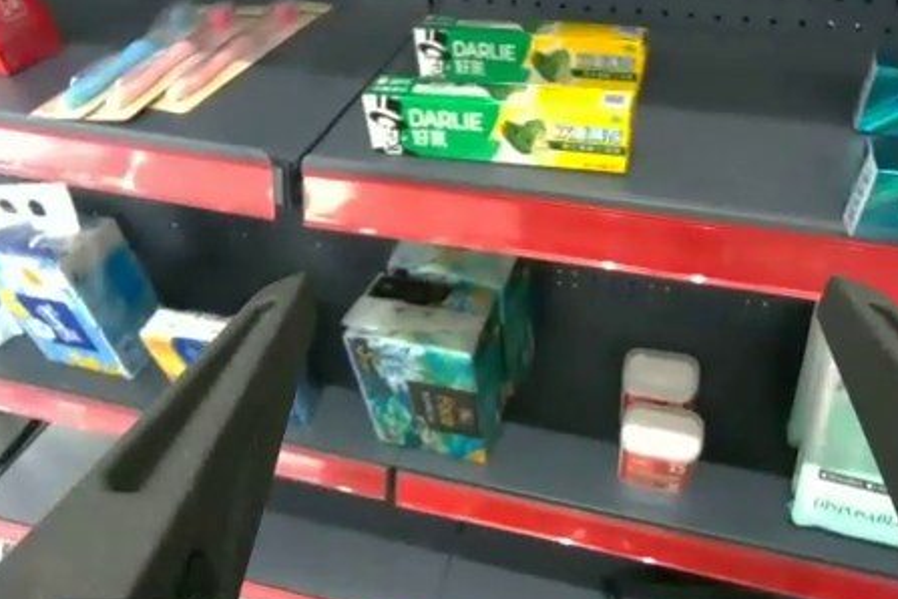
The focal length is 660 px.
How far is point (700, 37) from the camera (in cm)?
59.6
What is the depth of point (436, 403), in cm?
65.5
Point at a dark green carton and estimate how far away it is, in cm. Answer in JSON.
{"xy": [432, 362], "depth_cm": 61.3}
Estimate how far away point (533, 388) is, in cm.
79.0
